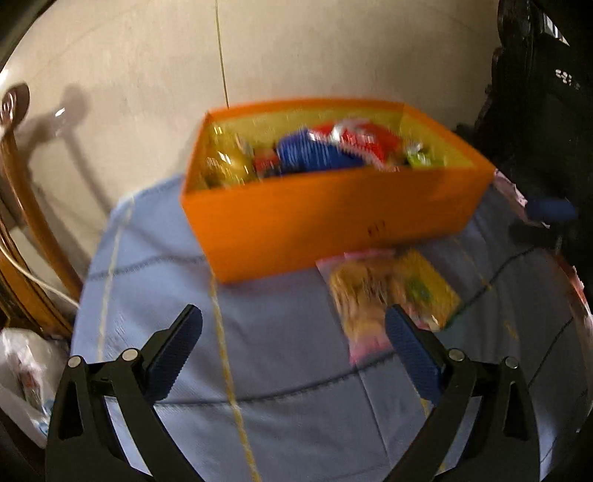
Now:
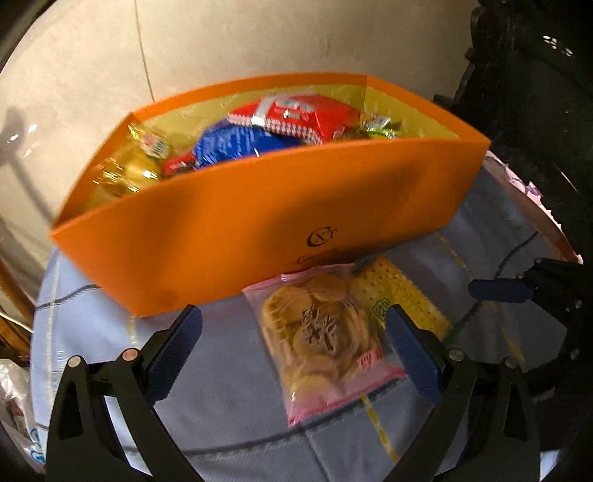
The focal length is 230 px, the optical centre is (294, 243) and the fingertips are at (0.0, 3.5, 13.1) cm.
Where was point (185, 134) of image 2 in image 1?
[255, 136]
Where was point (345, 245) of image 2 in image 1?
[389, 237]
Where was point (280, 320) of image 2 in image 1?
[347, 283]
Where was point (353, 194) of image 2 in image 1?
[399, 202]
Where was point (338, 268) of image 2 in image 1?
[385, 252]
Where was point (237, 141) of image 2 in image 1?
[316, 155]
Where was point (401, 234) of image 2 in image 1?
[428, 233]
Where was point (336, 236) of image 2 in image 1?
[384, 229]
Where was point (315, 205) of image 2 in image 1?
[371, 209]
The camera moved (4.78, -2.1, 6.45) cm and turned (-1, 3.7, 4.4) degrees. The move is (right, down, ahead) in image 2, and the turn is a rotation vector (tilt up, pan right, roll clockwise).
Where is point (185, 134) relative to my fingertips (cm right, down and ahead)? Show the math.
Match in image 1: (255, 136)
Lens distortion: too large to triangulate
Depth by eye ≈ 24.8 cm
Right of the camera ≈ -14.1 cm
Down from the camera ≈ -14.2 cm
Offset = (right, down, depth) − fingertips = (-14.1, -14.2, 24.8) − (0.0, 3.5, 13.1) = (-14.1, -17.7, 11.7) cm
Would the fingertips close on that exact spot? no
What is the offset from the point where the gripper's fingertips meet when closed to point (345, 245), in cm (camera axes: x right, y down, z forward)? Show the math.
Match in image 1: (389, 237)
Lens distortion: too large to triangulate
Depth by eye ≈ 17.0 cm
Right of the camera = (x − centre x) × depth / focal length = (345 − 294) × 17.0 / 230 = 3.8 cm
Down from the camera = (y − centre y) × depth / focal length = (245 − 243) × 17.0 / 230 = 0.1 cm
Offset = (right, down, depth) − fingertips = (3.8, 0.1, 17.0) − (0.0, 3.5, 13.1) = (3.8, -3.4, 3.9) cm
Would the fingertips close on that exact spot? no
